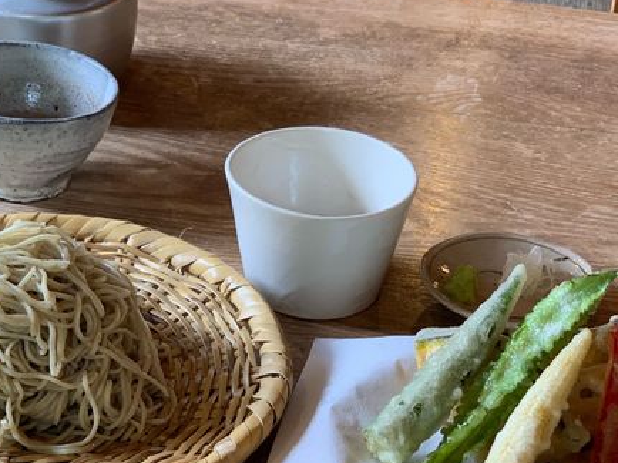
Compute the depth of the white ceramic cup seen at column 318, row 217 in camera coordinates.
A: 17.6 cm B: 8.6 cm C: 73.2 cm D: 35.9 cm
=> C
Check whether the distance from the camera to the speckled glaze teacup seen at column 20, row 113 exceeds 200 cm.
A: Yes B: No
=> B
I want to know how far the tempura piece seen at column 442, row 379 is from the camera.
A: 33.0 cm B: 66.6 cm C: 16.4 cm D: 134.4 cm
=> B
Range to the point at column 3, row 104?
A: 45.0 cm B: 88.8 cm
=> B
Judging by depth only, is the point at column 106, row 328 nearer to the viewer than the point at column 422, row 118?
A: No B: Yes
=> B
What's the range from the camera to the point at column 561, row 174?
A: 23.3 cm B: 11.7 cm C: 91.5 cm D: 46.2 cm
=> C
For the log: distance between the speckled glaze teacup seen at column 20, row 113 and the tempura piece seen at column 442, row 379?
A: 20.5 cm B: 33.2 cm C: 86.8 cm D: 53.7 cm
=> B
